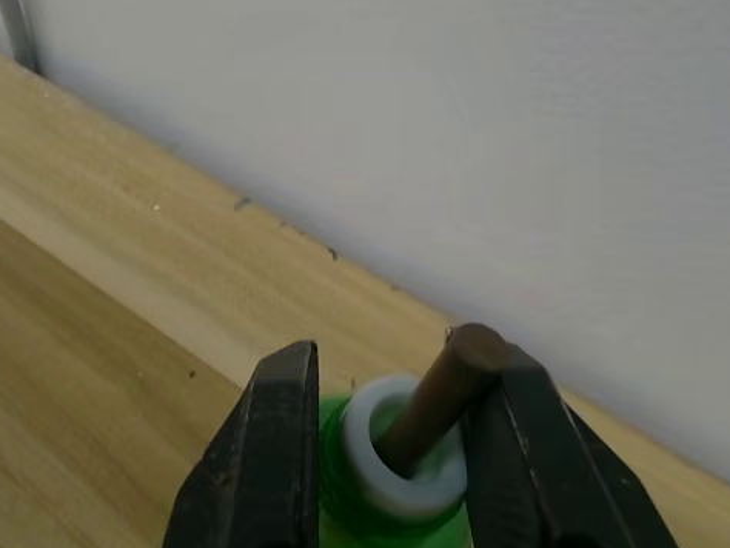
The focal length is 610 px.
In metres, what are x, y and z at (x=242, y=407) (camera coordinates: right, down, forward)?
(-0.016, 0.017, 0.076)

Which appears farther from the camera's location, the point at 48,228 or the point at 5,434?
the point at 48,228

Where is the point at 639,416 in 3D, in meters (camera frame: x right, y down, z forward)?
(0.070, 0.036, 0.155)

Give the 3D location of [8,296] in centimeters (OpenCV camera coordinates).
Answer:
(-8.6, 0.5, 13.9)

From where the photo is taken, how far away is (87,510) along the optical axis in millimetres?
111

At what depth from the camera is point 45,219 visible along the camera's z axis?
0.158 m

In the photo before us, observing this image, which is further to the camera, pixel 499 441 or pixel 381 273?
pixel 381 273

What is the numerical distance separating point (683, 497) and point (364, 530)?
0.096 m

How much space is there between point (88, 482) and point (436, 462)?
0.073 m

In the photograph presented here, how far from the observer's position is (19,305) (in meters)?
0.138

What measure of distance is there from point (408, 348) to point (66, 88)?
155 millimetres

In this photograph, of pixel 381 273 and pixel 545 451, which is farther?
pixel 381 273

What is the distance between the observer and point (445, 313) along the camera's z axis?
169 millimetres

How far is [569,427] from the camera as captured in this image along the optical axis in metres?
0.072

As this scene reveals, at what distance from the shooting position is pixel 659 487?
0.141 m

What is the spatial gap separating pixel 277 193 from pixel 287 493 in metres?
0.128

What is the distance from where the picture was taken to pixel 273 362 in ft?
0.282

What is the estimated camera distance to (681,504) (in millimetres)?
140

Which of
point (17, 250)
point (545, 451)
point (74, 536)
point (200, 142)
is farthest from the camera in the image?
point (200, 142)

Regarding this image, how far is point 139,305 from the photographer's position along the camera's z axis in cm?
14.5

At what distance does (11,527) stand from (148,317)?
54mm

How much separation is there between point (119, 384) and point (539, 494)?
3.87 inches

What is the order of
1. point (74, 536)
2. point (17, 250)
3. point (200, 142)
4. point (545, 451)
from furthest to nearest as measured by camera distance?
point (200, 142), point (17, 250), point (74, 536), point (545, 451)
